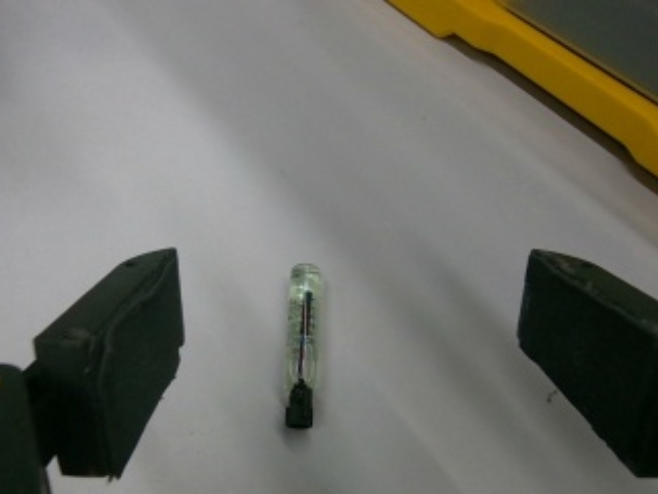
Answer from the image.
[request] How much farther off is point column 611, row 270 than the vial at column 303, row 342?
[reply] 32 millimeters
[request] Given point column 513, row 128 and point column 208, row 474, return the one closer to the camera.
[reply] point column 208, row 474
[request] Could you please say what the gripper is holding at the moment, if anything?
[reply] Nothing at the moment.
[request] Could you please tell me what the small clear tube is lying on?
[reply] The small clear tube is lying on a plain white surface.
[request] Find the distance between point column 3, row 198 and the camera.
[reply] 166 millimeters
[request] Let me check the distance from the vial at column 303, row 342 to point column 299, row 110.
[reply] 115 millimeters
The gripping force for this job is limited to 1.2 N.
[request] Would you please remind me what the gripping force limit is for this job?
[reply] The gripping force limit for this job is 1.2 N.
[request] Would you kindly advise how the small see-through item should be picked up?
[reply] Please grip it gently around the middle of its body, as it may be fragile.
